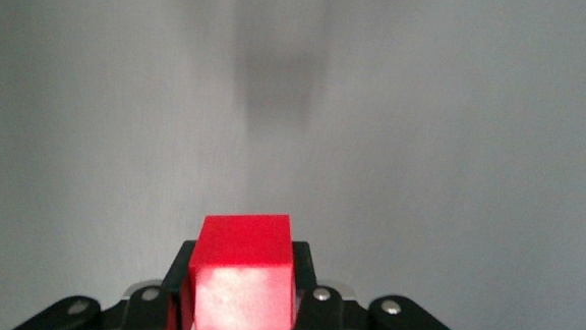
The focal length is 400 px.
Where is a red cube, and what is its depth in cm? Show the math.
Location: (242, 280)
Edges: (191, 282), (294, 282)
Size in the image = 294 - 191 = 103 px
Real size ≈ 3.3 cm
Depth = focal length · real size / size in the image = 400 · 3.3 / 103 = 12.8 cm
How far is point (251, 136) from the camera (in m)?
0.238
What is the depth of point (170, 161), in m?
0.239
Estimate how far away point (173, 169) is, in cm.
24.0
